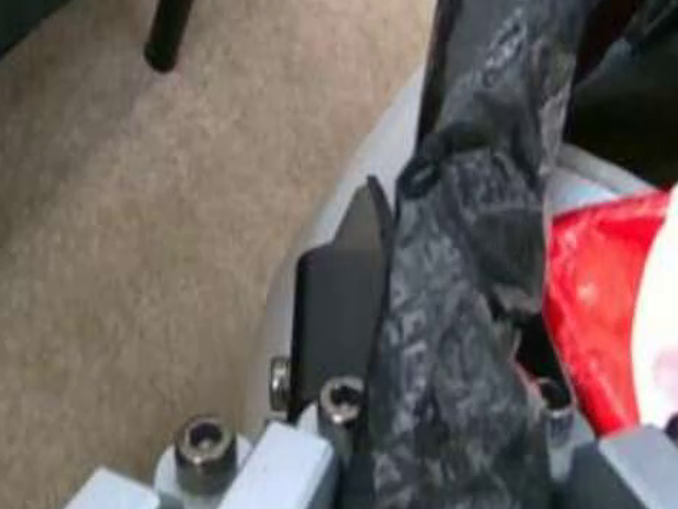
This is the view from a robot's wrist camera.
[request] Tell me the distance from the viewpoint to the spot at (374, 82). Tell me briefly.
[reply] The spot at (374, 82) is at a depth of 25.2 in.
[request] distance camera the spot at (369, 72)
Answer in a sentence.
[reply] Judging by eye, the spot at (369, 72) is 25.3 in from the camera.
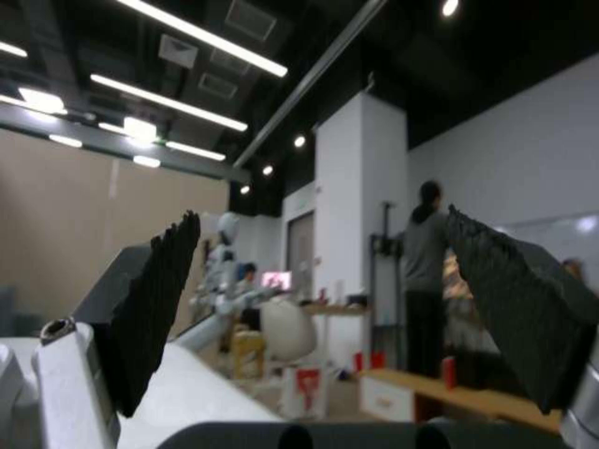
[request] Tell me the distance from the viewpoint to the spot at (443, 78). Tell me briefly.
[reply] The spot at (443, 78) is at a depth of 187.3 in.
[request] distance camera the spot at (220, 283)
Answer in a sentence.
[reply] Judging by eye, the spot at (220, 283) is 89.8 in from the camera.
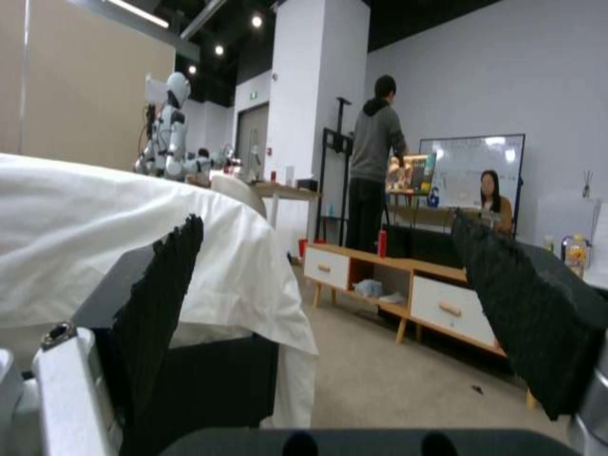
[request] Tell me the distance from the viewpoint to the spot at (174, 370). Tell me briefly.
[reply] The spot at (174, 370) is at a depth of 20.4 in.
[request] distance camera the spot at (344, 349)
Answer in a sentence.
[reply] Judging by eye, the spot at (344, 349) is 65.6 in from the camera.
